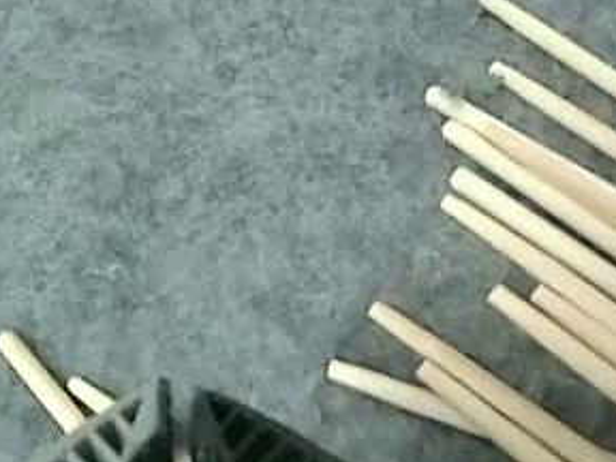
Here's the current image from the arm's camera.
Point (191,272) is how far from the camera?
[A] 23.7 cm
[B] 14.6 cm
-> [A] 23.7 cm
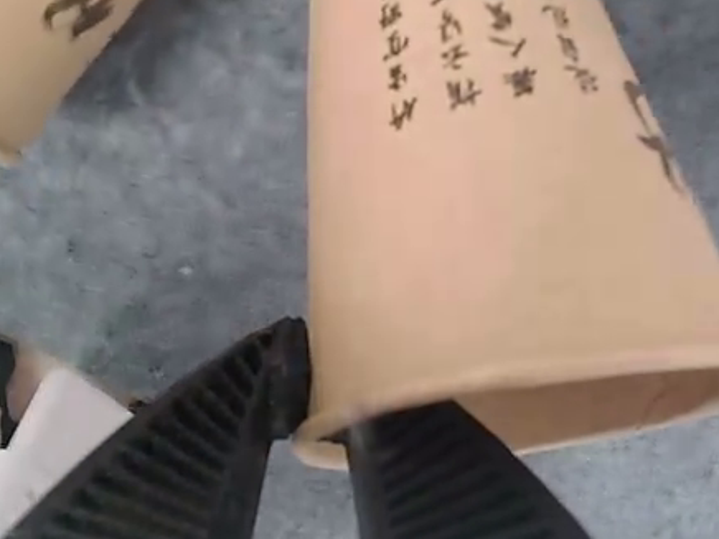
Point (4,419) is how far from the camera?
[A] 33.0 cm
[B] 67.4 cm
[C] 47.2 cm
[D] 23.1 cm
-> [D] 23.1 cm
